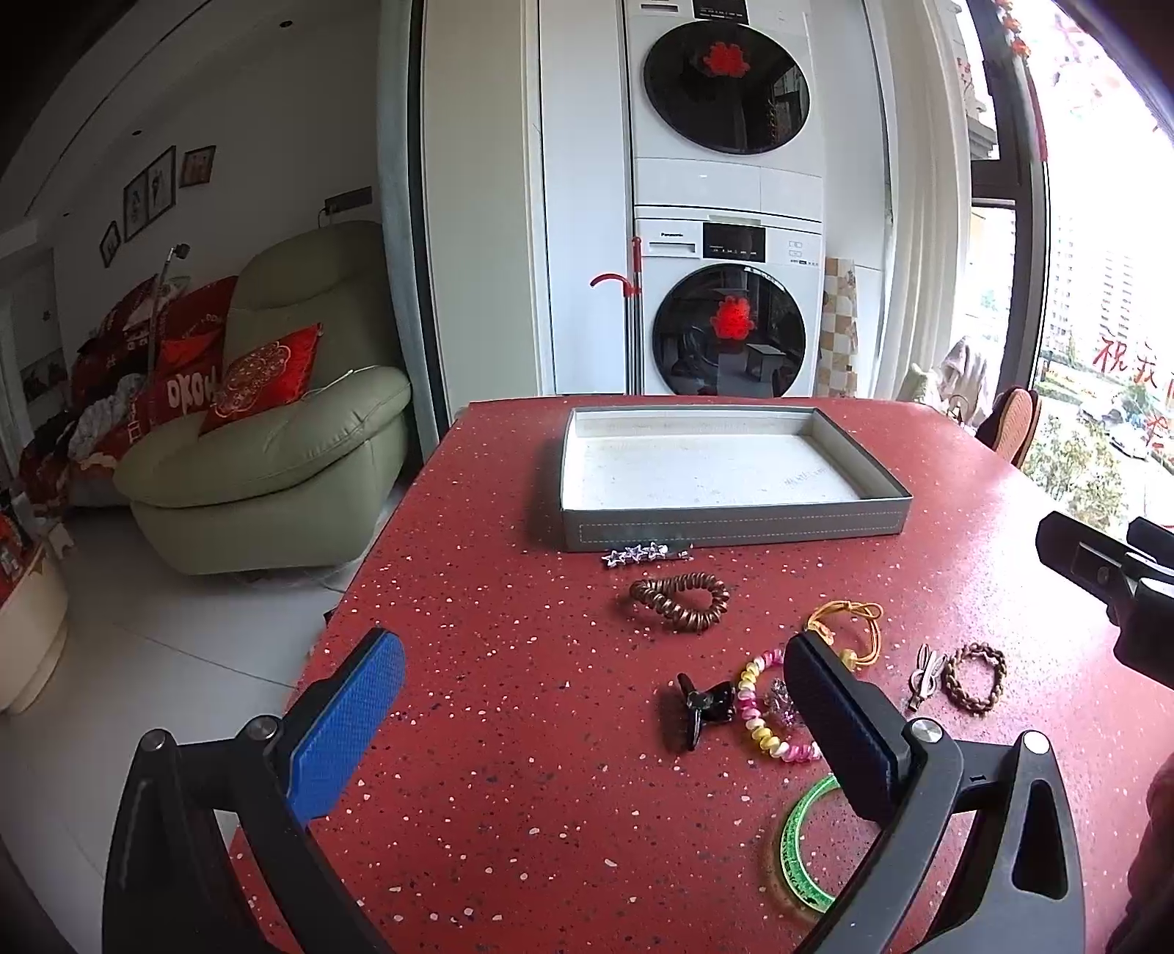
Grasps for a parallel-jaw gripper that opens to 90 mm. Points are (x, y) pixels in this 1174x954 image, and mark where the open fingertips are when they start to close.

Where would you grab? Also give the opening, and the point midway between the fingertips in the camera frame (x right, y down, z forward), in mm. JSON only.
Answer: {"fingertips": [[661, 650], [688, 568]], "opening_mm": 76, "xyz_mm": [53, 64, 274]}

